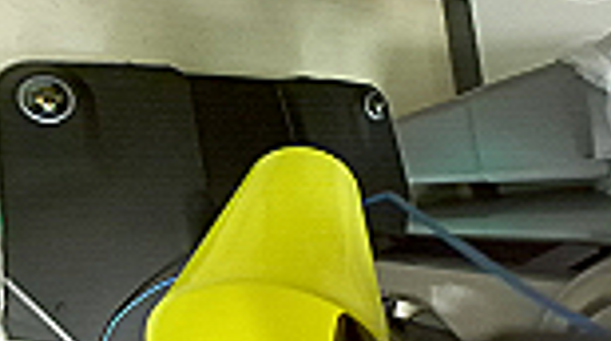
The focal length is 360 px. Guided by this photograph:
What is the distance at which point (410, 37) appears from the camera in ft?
4.335

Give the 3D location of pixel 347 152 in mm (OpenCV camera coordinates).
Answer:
(77, -33, 665)

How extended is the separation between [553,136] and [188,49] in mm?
793

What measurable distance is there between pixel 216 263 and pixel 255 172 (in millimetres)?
67

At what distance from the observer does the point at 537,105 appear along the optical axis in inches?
28.09

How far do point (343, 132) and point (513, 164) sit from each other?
0.399m

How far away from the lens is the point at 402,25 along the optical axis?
130.0 cm

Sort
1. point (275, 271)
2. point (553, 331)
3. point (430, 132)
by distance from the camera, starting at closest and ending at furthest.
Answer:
point (275, 271)
point (553, 331)
point (430, 132)

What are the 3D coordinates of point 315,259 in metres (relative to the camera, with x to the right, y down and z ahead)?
(0.003, 0.032, 0.127)

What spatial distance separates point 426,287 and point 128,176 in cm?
36.6

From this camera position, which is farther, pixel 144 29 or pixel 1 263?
pixel 144 29

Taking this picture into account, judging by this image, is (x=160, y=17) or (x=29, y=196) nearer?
(x=29, y=196)

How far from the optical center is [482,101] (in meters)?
0.818

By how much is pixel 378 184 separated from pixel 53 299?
20.58 inches

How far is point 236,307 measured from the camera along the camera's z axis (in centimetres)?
15.9

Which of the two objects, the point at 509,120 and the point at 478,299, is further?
the point at 509,120

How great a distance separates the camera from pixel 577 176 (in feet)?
2.279

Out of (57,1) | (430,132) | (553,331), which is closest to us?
(553,331)

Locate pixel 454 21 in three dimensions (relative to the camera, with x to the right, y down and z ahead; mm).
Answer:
(589, -590, 1426)

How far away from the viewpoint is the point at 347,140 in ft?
2.207

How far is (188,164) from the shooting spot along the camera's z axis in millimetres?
485

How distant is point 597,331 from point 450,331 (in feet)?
0.352

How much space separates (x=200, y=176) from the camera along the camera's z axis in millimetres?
489
